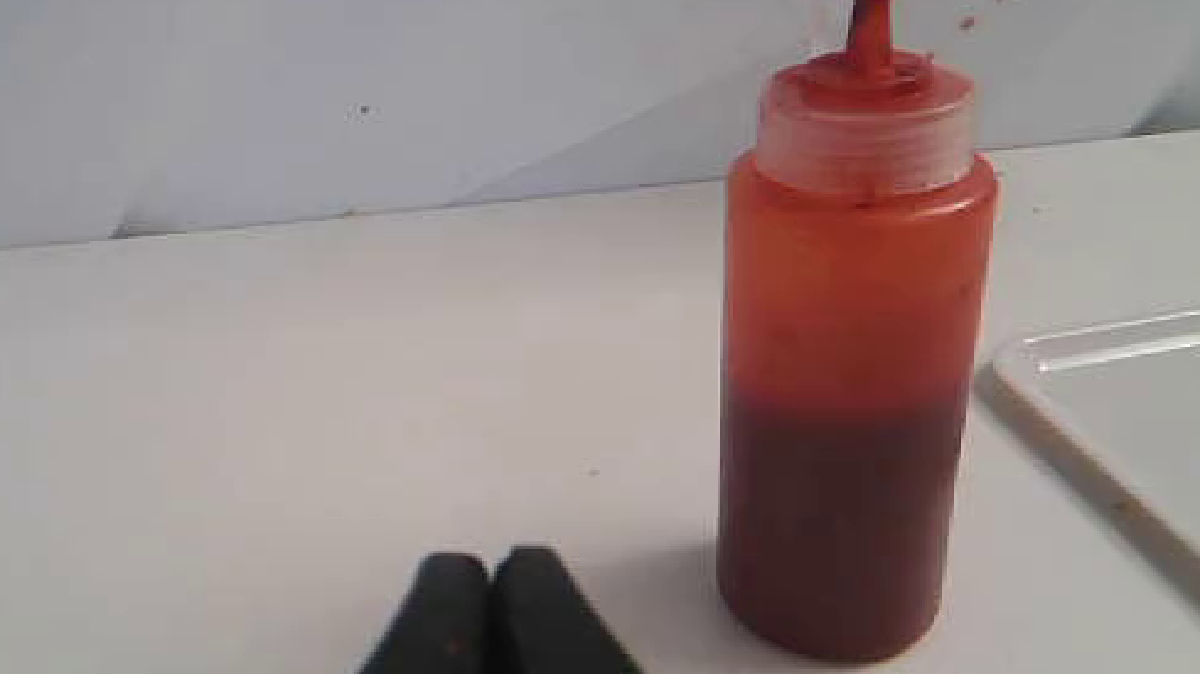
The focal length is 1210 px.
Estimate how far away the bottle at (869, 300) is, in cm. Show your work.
Actual size ≈ 6.7 cm
Edges: (723, 282), (981, 314)
Size in the image = √((981 - 723)² + (314 - 282)²) = 260 px
Distance from the camera = focal length × actual size / size in the image = 1210 × 6.7 / 260 = 31.2 cm
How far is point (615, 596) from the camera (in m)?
0.40
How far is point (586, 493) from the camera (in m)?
0.45
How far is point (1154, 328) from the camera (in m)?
0.52
